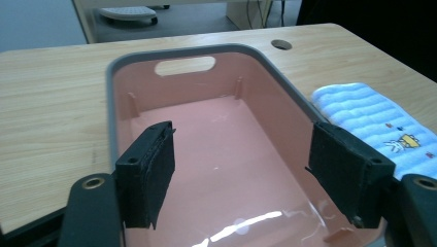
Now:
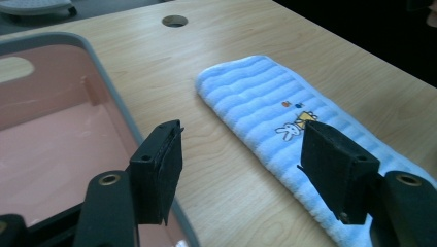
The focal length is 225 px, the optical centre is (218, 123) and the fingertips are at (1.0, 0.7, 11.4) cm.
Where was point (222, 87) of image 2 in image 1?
[335, 103]
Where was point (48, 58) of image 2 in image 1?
[227, 60]
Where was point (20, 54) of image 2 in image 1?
[214, 55]
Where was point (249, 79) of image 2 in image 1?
[356, 101]
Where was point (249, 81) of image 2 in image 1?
[357, 102]
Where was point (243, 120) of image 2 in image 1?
[357, 131]
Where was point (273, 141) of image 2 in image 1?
[384, 150]
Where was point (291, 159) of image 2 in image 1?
[401, 165]
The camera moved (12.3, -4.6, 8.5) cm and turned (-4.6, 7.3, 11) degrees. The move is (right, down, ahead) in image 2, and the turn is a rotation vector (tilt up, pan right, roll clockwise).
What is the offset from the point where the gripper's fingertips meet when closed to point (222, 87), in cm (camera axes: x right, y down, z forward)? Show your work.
Same point in image 1: (335, 103)
Lens distortion: small
With the camera's turn undone = (335, 103) rotated by (4.6, -7.3, -11) degrees = (295, 68)
Disparity in x = 295 - 222 = 73 px
Pixels from centre = 295 - 218 = 77 px
Depth = (focal length × move right - pixels from centre × move ahead) / disparity = (225 × 12.3 - 77 × 8.5) / 73 = (2767.5 - 654.5) / 73 = 2113 / 73 = 28.9 cm
Right of the camera = (x - centre x) × depth / focal length = (222 - 218) × 28.9 / 225 = 0.5 cm
Down from the camera = (y - centre y) × depth / focal length = (87 - 123) × 28.9 / 225 = -4.6 cm
From the fingertips = (right, down, depth) - fingertips = (0.5, -4.6, 28.9) - (1.0, 0.7, 11.4) = (-0.5, -5.3, 17.5) cm
If I closed now, would that point be between the fingertips? no
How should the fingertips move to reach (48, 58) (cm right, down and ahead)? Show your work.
Same point in image 1: (227, 60)
Lens distortion: small
With the camera's turn undone = (227, 60) rotated by (4.6, -7.3, -11) degrees = (184, 42)
Disparity in x = 184 - 48 = 136 px
Pixels from centre = 184 - 218 = -34 px
Depth = (focal length × move right - pixels from centre × move ahead) / disparity = (225 × 12.3 - (-34) × 8.5) / 136 = (2767.5 - (-289)) / 136 = 3056.5 / 136 = 22.5 cm
Right of the camera ≈ -17.2 cm
Down from the camera ≈ -6.7 cm
From the fingertips = (right, down, depth) - fingertips = (-17.2, -6.7, 22.5) - (1.0, 0.7, 11.4) = (-18.2, -7.4, 11.1) cm
If I closed now, would that point be between the fingertips? no
